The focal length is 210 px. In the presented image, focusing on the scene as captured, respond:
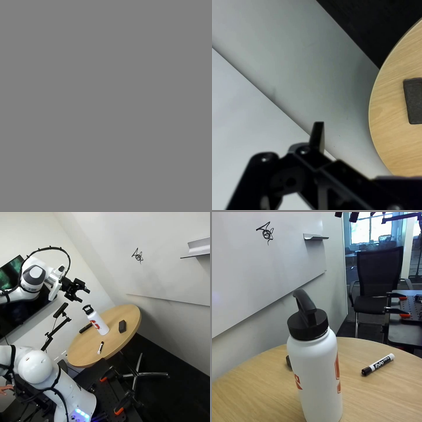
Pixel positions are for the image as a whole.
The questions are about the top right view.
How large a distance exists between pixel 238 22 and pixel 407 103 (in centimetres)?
57.0

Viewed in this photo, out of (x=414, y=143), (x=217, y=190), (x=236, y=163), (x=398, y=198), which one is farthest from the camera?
(x=414, y=143)

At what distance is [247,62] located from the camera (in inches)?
24.99

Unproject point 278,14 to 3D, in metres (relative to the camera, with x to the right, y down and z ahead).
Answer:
(-0.152, -0.365, 0.888)

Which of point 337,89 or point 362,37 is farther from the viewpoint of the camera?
point 362,37

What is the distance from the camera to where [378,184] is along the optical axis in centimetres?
7.9

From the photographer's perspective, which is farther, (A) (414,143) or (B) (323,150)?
(A) (414,143)

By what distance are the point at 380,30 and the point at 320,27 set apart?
37.0 cm

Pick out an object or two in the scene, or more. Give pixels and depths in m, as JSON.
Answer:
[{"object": "dark block", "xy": [415, 100], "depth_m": 0.527}]

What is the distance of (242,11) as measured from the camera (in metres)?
0.750

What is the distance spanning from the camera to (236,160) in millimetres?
486

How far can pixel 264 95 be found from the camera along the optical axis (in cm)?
62.2

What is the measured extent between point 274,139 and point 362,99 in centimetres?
49.8

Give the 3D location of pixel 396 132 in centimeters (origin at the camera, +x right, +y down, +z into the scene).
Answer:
(24.2, 8.4, 63.2)

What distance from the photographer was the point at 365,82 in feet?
3.432

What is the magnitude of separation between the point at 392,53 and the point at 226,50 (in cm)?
44.5

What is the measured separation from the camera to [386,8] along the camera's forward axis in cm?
113.1

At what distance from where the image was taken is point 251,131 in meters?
0.542
